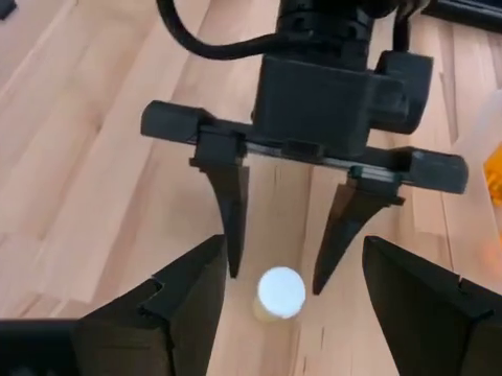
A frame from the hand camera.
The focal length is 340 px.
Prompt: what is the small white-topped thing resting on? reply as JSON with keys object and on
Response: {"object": "small white-topped thing", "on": "wooden surface"}

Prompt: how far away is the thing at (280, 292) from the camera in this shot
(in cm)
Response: 18.3cm

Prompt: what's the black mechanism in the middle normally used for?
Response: Grasping and holding objects

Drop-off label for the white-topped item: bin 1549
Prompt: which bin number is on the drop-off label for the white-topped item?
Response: The label says bin 1549.

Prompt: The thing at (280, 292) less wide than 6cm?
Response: yep

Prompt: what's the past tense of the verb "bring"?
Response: Brought

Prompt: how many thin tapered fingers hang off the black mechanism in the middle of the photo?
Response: There are two thin tapered fingers.

